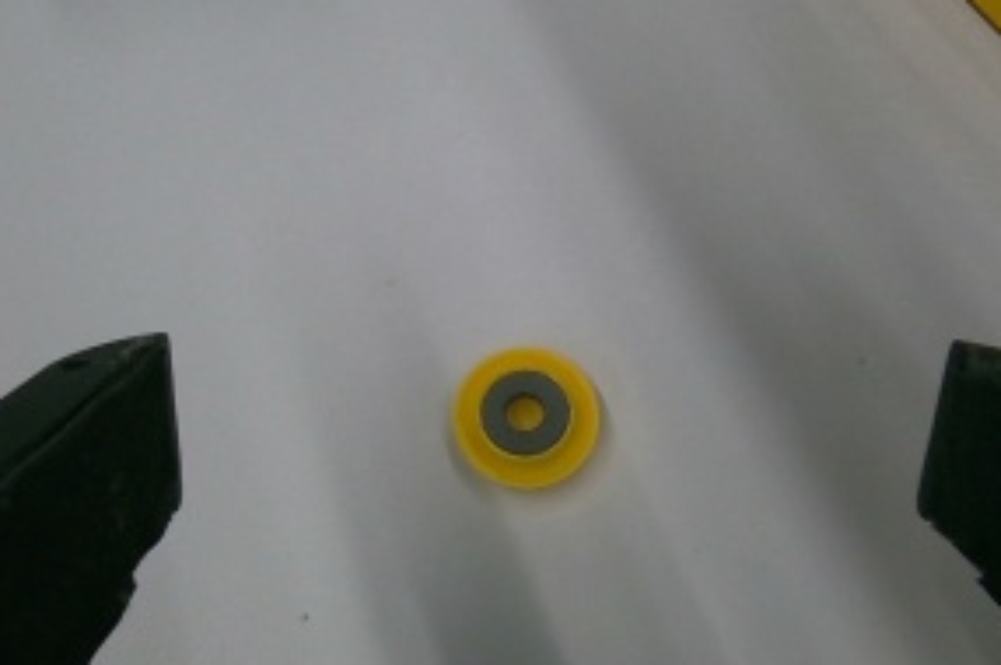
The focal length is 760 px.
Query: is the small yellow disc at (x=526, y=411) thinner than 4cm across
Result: Yes.
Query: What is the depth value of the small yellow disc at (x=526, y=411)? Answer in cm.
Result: 15.8
